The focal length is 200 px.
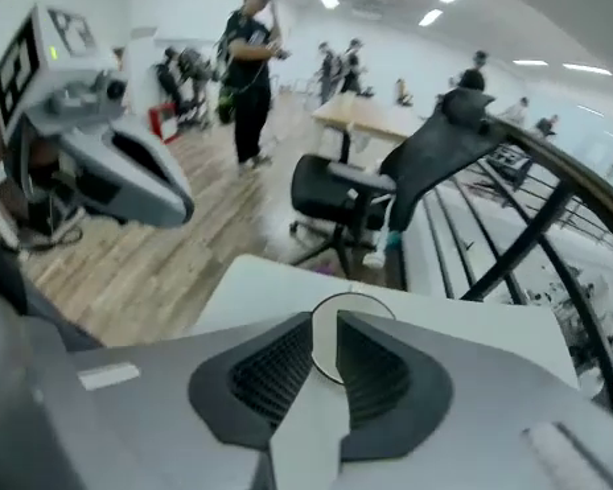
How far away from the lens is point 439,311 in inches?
9.92

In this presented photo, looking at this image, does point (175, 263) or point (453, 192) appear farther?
point (453, 192)

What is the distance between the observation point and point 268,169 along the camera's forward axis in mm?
2081

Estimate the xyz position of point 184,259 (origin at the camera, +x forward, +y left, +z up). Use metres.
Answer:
(1.244, 0.808, -0.111)

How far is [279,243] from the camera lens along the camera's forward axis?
1393 millimetres

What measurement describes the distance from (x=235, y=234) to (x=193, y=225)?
367mm

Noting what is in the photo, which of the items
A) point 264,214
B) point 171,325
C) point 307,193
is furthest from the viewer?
point 264,214

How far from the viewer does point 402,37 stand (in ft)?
9.355

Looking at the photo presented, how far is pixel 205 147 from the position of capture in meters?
2.436

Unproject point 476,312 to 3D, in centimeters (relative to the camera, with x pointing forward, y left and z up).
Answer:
(24.4, -25.8, -11.4)

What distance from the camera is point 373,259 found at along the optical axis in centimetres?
73.1

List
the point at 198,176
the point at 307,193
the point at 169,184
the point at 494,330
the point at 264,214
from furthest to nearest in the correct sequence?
1. the point at 198,176
2. the point at 264,214
3. the point at 307,193
4. the point at 494,330
5. the point at 169,184

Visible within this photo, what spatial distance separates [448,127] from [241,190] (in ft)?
5.539

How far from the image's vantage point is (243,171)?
204.1cm

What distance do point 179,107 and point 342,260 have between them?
3928 mm

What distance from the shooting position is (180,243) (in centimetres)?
132.8

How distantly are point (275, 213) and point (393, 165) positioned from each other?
99.2cm

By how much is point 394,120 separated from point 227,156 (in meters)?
1.957

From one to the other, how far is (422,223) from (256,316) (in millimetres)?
1556

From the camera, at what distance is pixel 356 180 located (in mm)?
567

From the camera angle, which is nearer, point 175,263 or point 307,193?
point 307,193

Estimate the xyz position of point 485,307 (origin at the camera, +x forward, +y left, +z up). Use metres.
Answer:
(0.247, -0.282, -0.111)

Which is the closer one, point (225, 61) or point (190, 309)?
point (190, 309)
